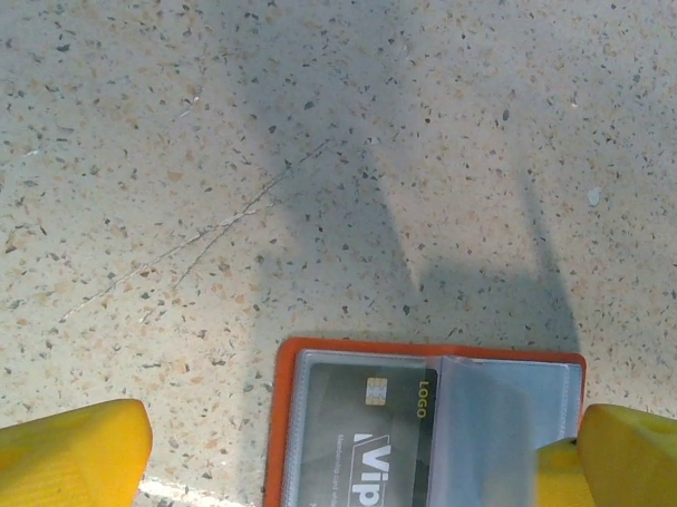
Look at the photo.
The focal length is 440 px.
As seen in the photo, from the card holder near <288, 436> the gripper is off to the right.
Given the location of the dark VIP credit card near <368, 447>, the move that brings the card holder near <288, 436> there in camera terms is 33 mm to the right, 8 mm down and 7 mm forward.
